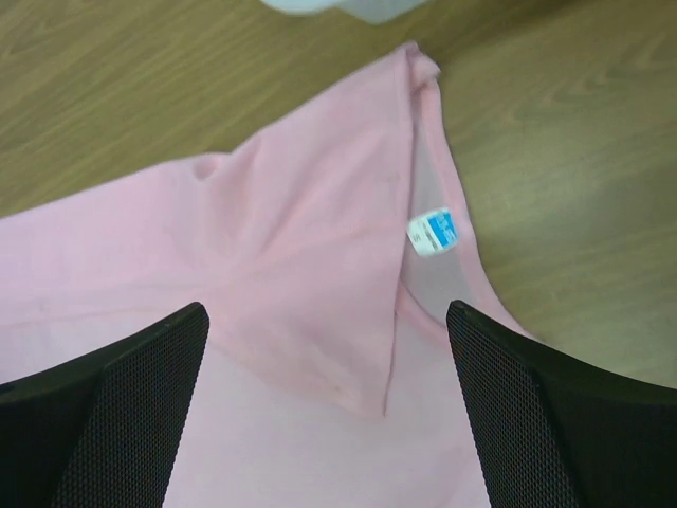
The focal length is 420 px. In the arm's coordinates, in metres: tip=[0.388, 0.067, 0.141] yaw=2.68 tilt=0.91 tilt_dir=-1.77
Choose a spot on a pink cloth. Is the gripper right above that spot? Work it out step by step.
Pink cloth: pixel (280, 233)
Spot straight below the gripper: (396, 285)
Error right in the image ~ -0.082 m
Error up in the image ~ 0.036 m
Image right, in the arm's axes = (cos(yaw), sin(yaw)) = (cos(2.68), sin(2.68)) = (-0.895, 0.445)
Image up, in the arm's axes = (-sin(yaw), cos(yaw)) = (-0.445, -0.895)
Move = error right * image right + error up * image up = -0.082 * (-0.895, 0.445) + 0.036 * (-0.445, -0.895) = (0.057, -0.069) m
Target = tip + move = (0.388, 0.067) + (0.057, -0.069) = (0.445, -0.002) m
Length of the move = sqrt(0.057**2 + (-0.069)**2) = 0.089 m
Lined up (within 0.02 m)? 0.089 >= 0.02, so no
